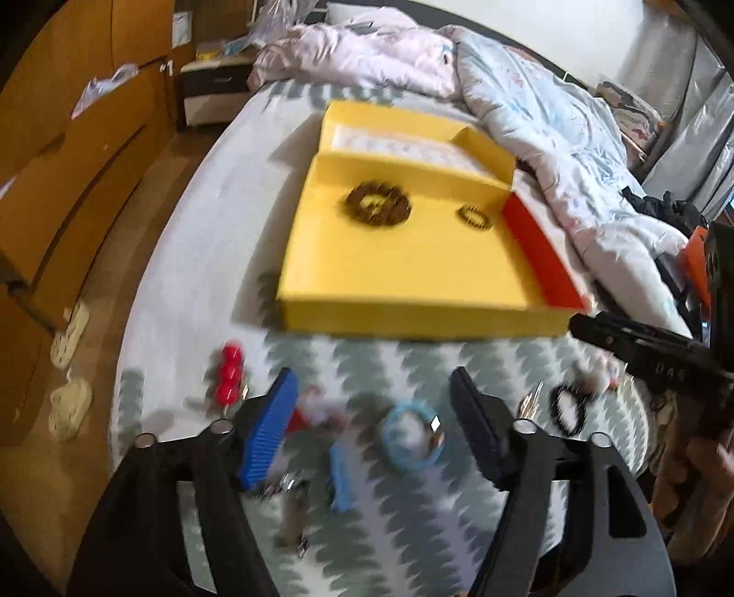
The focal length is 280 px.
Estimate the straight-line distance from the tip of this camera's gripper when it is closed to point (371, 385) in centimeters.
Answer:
12.7

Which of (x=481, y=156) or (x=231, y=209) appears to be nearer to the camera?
(x=231, y=209)

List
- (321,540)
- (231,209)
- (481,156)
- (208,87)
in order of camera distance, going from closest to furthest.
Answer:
(321,540) < (231,209) < (481,156) < (208,87)

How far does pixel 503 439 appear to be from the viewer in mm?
71

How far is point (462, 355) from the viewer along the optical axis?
280 millimetres

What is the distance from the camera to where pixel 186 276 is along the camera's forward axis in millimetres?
269

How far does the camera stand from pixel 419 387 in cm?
25.7

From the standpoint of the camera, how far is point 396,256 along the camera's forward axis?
1.079ft

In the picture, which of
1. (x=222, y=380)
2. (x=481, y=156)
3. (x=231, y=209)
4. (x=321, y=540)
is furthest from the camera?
(x=481, y=156)

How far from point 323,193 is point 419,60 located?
835 mm

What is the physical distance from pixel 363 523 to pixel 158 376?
0.224 m

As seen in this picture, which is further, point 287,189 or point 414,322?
point 287,189

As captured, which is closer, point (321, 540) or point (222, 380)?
point (321, 540)

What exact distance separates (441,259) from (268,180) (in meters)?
0.265

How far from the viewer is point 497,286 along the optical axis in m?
0.325

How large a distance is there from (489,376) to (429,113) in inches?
28.68

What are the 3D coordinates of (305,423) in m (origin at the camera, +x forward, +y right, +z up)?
(0.200, -0.048, -0.096)

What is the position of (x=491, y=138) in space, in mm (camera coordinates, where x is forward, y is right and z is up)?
(680, 358, 469)

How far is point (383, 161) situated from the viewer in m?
0.374

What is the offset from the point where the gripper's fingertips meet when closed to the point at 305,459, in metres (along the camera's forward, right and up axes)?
(0.068, -0.050, -0.094)

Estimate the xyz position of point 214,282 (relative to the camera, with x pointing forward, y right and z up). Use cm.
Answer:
(26.7, -16.2, 1.8)

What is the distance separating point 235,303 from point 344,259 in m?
0.128

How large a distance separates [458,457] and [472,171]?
0.418m

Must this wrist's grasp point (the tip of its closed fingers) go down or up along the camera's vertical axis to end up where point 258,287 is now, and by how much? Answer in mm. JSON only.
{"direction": "up", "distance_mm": 47}

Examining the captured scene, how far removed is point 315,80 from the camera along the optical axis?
2.246ft

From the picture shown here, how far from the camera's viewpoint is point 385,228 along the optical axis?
0.357m

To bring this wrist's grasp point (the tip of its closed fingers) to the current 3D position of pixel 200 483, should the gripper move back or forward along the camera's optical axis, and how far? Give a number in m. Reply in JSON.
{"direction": "back", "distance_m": 0.079}
